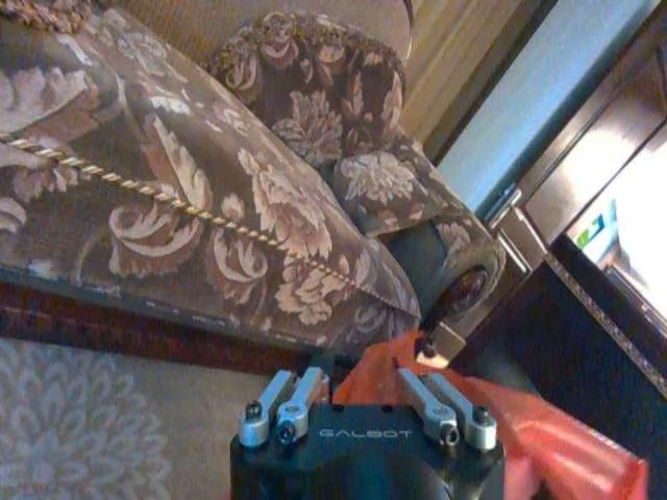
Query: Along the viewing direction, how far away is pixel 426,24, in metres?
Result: From the lens, pixel 426,24 is about 2.52 metres away.
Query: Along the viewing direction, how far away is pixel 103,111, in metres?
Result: From the lens, pixel 103,111 is about 0.49 metres away.
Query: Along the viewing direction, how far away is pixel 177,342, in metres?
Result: From the lens, pixel 177,342 is about 0.81 metres away.
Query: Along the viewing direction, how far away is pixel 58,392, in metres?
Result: From the lens, pixel 58,392 is about 0.70 metres away.
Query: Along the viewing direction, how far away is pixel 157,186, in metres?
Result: From the lens, pixel 157,186 is about 0.54 metres away.
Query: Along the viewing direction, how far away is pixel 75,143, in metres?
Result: From the lens, pixel 75,143 is about 0.46 metres away.
